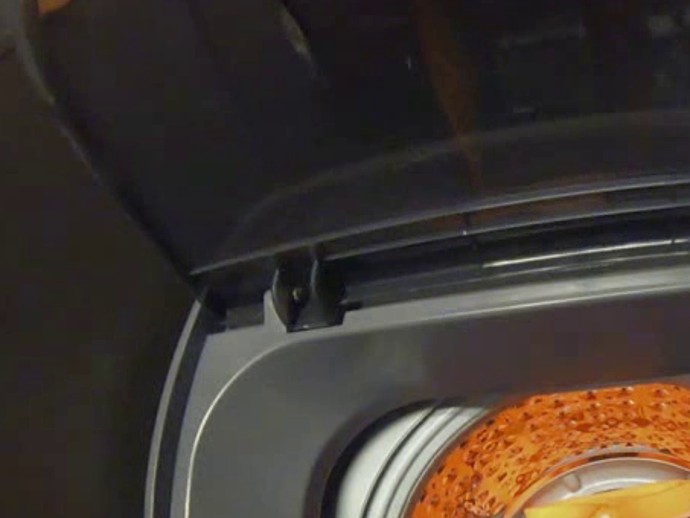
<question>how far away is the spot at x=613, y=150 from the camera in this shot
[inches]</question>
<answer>6.5 in.</answer>
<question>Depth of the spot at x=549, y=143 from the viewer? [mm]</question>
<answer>The camera is 174 mm from the spot at x=549, y=143.</answer>
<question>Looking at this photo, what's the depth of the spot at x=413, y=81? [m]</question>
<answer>It's roughly 0.178 m from the lens.</answer>
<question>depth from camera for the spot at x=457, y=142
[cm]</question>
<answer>18.8 cm from the camera.</answer>
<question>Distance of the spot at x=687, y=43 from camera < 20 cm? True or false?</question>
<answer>true</answer>
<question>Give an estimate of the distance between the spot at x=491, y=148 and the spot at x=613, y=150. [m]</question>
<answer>0.048 m or so.</answer>
